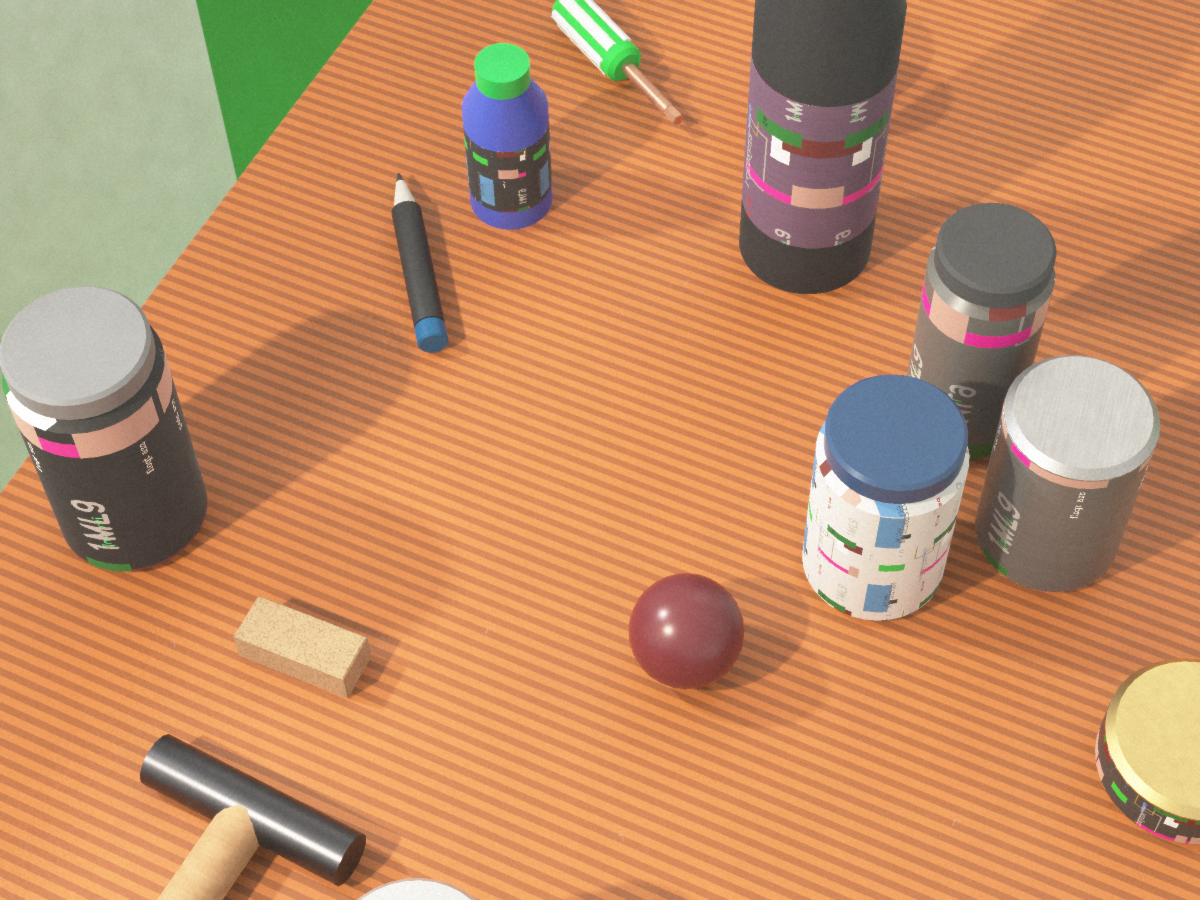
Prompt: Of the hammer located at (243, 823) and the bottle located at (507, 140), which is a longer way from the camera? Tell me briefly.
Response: The bottle, it's more distant.

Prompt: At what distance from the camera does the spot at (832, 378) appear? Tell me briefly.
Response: Close to 114.2 centimeters.

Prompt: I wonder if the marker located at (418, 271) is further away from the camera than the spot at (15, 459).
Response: no

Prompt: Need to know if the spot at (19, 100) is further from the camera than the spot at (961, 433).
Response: yes

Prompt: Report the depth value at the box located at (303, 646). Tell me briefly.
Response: About 102.6 centimeters.

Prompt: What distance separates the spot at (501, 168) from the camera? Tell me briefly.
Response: 116.3 centimeters, roughly.

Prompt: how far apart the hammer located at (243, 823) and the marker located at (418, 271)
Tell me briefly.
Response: About 34.3 centimeters.

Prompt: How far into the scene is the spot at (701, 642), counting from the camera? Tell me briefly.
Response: The camera is 99.2 centimeters from the spot at (701, 642).

